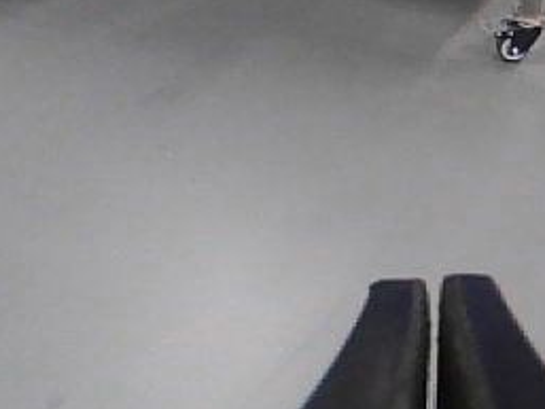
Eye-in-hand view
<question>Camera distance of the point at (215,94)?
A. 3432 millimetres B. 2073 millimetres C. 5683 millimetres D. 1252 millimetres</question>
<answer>B</answer>
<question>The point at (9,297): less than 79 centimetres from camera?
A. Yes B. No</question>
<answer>B</answer>
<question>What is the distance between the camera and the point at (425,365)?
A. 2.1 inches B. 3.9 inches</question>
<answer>B</answer>
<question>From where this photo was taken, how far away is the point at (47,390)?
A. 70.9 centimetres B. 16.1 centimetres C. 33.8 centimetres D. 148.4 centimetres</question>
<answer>D</answer>
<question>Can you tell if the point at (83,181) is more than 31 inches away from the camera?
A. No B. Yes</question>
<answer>B</answer>
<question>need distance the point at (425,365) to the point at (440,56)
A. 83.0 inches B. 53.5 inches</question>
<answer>A</answer>
